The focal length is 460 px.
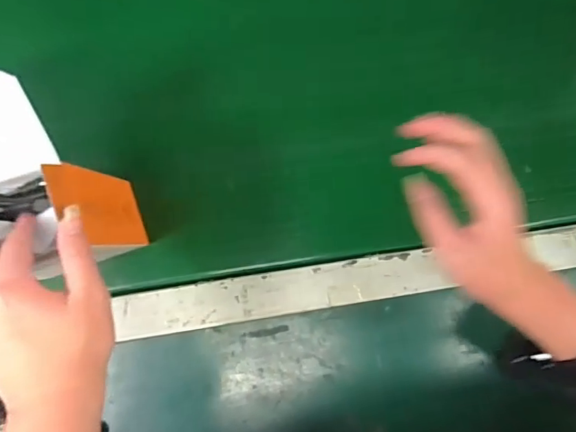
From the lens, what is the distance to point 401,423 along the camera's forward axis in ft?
1.678

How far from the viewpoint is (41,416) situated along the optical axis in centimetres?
30.4

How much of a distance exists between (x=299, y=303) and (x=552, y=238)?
245 mm

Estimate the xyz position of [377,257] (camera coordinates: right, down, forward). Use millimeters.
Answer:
(87, 38, 419)

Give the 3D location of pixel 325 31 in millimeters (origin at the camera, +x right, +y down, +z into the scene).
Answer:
(52, -231, 555)

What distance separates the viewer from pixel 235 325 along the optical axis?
432 millimetres

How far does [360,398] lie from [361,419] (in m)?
0.021

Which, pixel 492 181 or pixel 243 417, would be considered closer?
pixel 492 181

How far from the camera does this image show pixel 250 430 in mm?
426

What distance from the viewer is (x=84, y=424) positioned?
0.310m

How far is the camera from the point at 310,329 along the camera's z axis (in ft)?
1.392

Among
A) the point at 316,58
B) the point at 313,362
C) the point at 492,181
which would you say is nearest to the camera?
the point at 492,181

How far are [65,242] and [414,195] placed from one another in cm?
22.3

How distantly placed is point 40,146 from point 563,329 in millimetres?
375

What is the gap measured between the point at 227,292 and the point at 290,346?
0.075 meters

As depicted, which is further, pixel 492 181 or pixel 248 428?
pixel 248 428

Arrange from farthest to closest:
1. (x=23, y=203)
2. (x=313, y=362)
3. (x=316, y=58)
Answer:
1. (x=316, y=58)
2. (x=313, y=362)
3. (x=23, y=203)

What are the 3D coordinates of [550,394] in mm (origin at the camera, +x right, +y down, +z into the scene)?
(269, 181, 436)

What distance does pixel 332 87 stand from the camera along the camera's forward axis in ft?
1.871

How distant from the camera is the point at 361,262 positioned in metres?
0.418

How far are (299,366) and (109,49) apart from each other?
410mm

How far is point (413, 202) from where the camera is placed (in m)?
0.302

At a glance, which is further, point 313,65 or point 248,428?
point 313,65
